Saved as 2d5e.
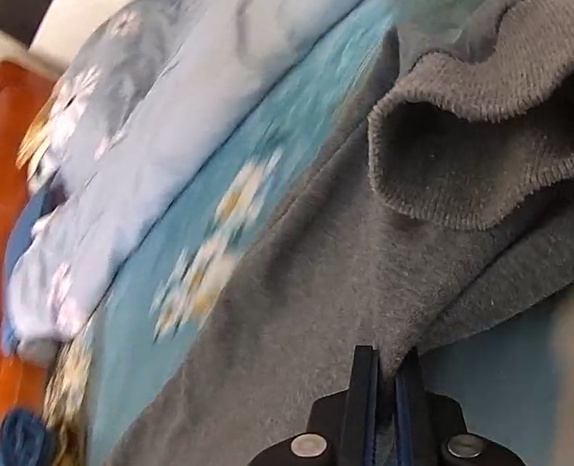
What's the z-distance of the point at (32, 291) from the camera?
78.7 cm
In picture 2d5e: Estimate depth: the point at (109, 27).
123.4 cm
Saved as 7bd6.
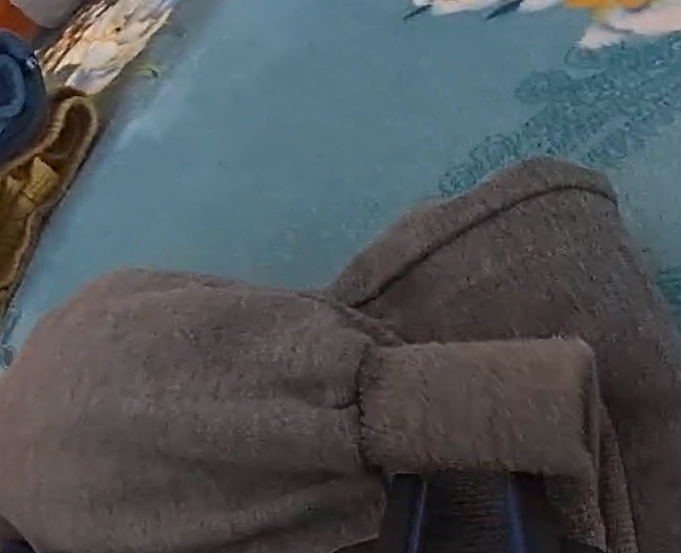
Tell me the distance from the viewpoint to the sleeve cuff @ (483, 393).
10.9 cm
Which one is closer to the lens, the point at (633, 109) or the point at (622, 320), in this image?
the point at (622, 320)
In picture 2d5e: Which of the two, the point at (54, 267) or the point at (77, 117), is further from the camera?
the point at (77, 117)
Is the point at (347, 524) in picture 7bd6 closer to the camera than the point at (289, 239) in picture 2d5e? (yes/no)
yes
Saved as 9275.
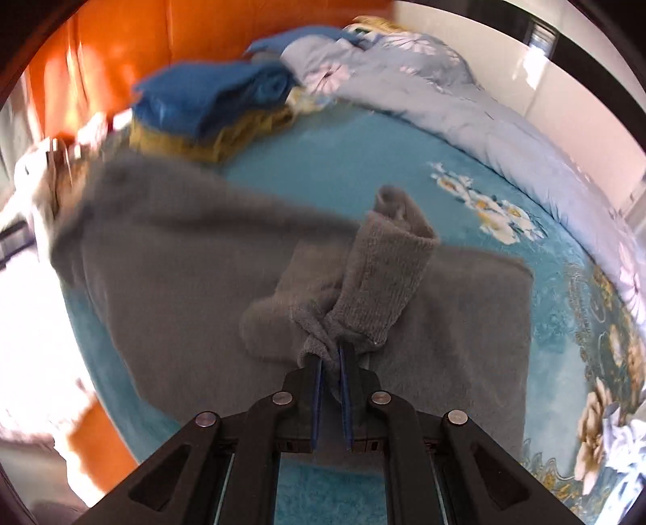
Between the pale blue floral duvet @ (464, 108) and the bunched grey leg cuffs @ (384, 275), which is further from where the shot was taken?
the pale blue floral duvet
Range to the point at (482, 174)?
37.1 cm
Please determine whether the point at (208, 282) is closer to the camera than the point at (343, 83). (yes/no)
yes
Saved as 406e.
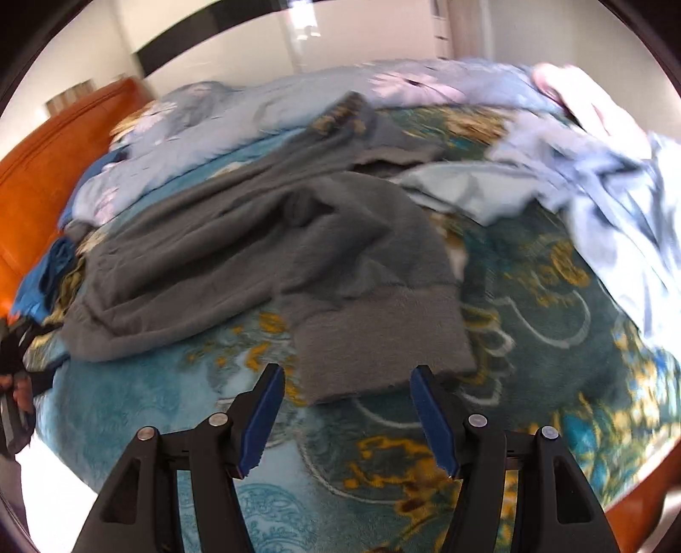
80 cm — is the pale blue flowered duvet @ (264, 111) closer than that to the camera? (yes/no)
yes
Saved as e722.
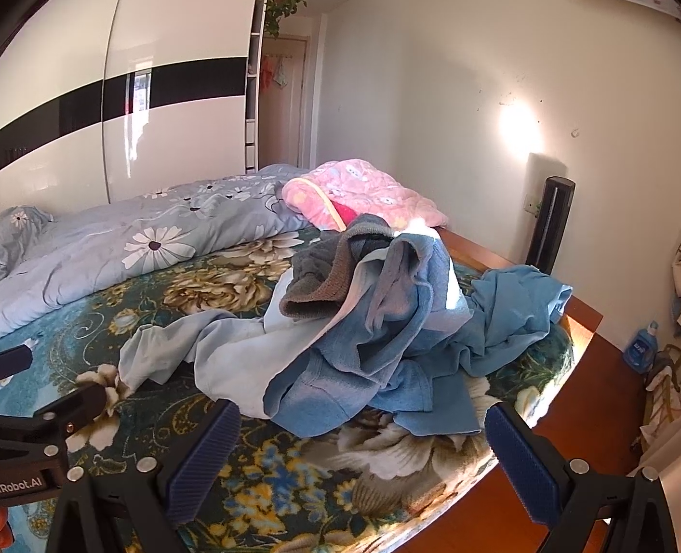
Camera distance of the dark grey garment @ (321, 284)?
24.3 cm
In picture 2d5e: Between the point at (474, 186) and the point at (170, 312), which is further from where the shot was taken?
the point at (170, 312)
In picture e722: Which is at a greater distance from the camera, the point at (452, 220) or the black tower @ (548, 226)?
the point at (452, 220)
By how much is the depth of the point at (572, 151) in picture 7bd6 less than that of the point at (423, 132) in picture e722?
183.0 cm
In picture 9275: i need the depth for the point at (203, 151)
28.0 cm
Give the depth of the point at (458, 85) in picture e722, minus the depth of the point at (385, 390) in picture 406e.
148.9 cm
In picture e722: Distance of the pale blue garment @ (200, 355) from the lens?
31.6 cm
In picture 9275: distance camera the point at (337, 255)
18.9 cm
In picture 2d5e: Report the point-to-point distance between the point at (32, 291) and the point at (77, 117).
42.9 cm
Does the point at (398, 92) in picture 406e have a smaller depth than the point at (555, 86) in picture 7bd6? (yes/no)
no
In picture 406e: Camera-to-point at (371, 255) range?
16.7 cm
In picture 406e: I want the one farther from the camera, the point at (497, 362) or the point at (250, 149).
the point at (250, 149)
